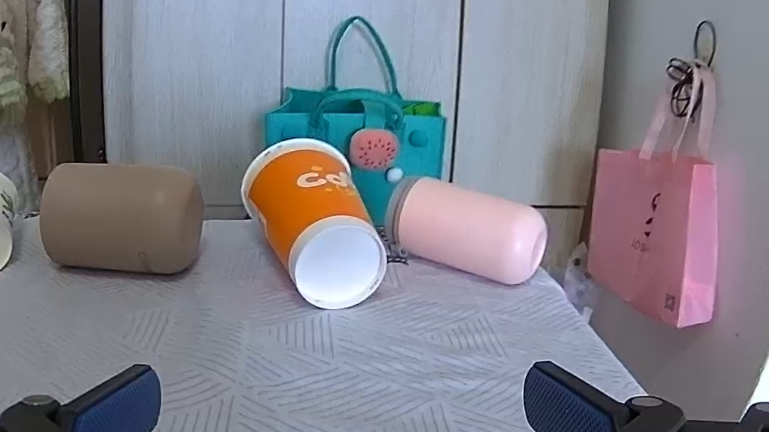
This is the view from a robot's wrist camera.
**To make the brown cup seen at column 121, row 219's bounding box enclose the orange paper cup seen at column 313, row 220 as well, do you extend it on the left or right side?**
right

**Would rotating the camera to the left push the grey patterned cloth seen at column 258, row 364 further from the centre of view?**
no

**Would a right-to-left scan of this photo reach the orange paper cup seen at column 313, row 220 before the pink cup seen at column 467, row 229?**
no

